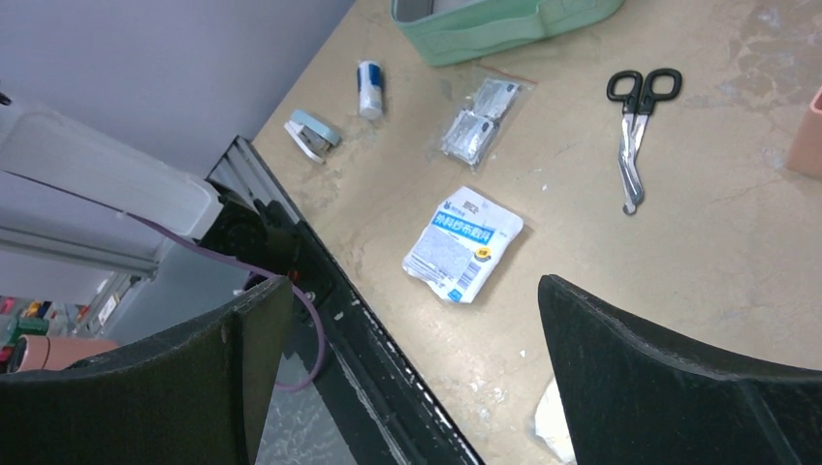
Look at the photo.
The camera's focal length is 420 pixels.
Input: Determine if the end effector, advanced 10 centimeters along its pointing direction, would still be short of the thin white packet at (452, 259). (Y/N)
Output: Y
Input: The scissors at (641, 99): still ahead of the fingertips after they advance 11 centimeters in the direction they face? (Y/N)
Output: Y
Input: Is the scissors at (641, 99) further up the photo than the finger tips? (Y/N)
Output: Y.
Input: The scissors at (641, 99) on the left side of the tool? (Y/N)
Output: N
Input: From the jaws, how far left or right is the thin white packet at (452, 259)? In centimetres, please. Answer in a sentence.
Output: The left/right gap between the gripper fingers and the thin white packet at (452, 259) measures 3.7 centimeters to the right.
